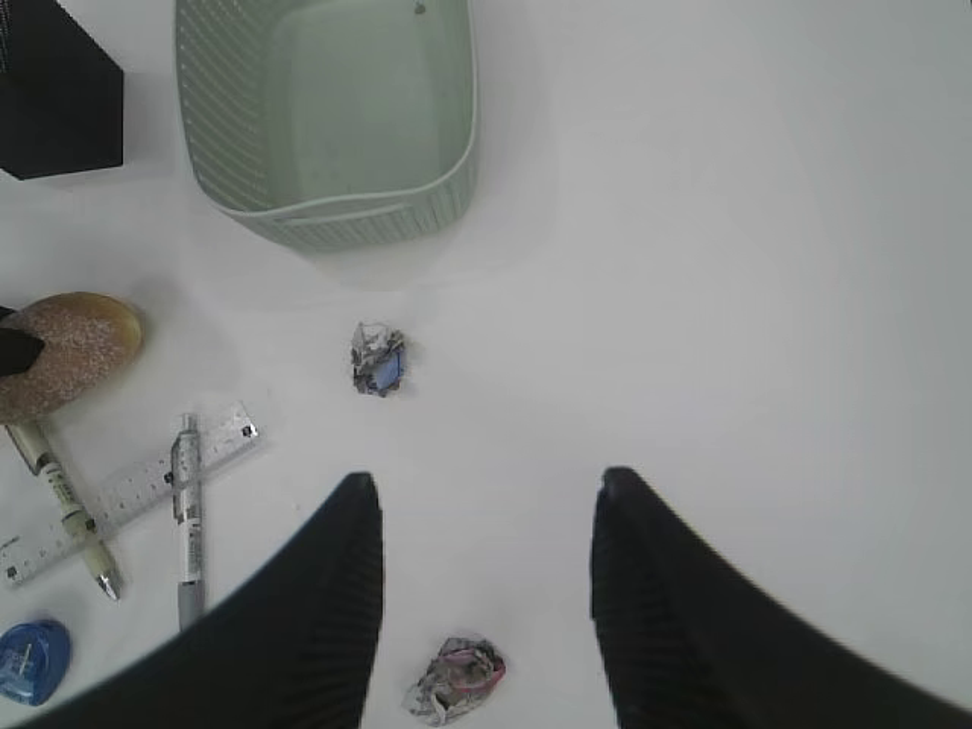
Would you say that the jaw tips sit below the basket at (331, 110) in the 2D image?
Yes.

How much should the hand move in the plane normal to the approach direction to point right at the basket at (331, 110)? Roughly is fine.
89 mm to the left and 5 mm up should do it.

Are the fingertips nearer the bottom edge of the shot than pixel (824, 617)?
No.

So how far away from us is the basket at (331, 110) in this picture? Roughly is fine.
Close to 486 mm.

